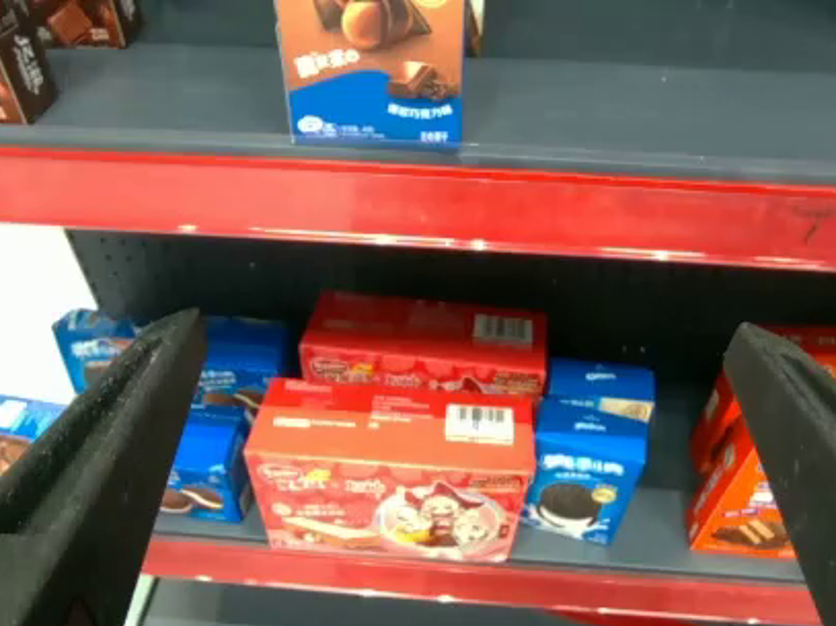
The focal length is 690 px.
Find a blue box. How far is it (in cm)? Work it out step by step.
Position in the image: (370, 74)
Edge pixels: (284, 74), (463, 74)
Size in the image = 463 - 284 = 179 px
Actual size ≈ 8.4 cm
Distance = focal length * actual size / size in the image = 690 * 8.4 / 179 = 32.4 cm
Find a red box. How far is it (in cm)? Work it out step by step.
Position in the image: (395, 483)
Edge pixels: (248, 458), (528, 484)
Size in the image = sqrt((528 - 248)^2 + (484 - 458)^2) = 281 px
Actual size ≈ 22.5 cm
Distance = focal length * actual size / size in the image = 690 * 22.5 / 281 = 55.2 cm
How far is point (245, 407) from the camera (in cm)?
67.5
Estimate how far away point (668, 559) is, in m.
0.652
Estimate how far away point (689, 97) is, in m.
0.390
